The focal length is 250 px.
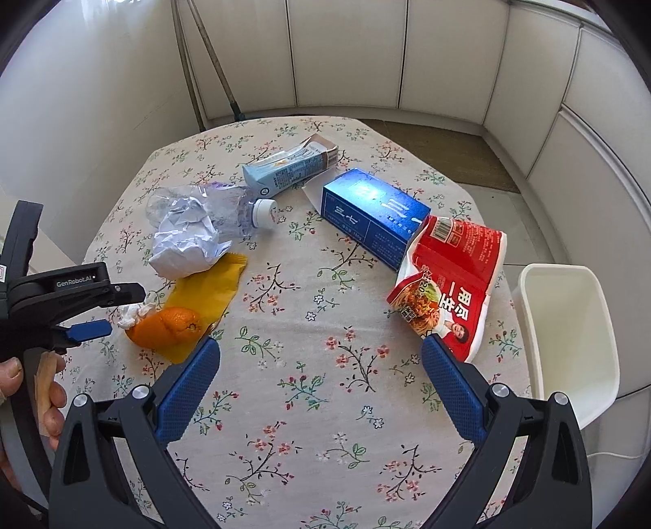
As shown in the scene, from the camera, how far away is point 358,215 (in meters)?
0.24

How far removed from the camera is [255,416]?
0.584 ft

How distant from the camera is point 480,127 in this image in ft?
2.70

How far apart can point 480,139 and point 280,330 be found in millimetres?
1183

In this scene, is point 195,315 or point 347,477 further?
point 195,315

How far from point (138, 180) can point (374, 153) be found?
17.20 inches

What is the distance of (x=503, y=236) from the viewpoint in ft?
0.63

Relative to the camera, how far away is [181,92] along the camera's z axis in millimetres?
623

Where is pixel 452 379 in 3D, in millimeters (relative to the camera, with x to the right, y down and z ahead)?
(48, 40, 76)

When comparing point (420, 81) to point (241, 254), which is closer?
point (241, 254)

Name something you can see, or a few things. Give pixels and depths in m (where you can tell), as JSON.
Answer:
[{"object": "red packet", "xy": [448, 281], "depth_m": 0.199}, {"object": "white bin", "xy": [569, 342]}]

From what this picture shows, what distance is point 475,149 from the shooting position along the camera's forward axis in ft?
2.65

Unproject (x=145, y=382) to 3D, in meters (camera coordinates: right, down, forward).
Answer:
(-0.178, 0.115, 0.189)

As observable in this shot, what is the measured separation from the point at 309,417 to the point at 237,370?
0.243 feet

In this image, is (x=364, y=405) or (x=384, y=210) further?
(x=384, y=210)

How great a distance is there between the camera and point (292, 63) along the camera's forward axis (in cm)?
67.4

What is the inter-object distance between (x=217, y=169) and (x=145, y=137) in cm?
47.3

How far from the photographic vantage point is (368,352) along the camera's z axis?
204mm
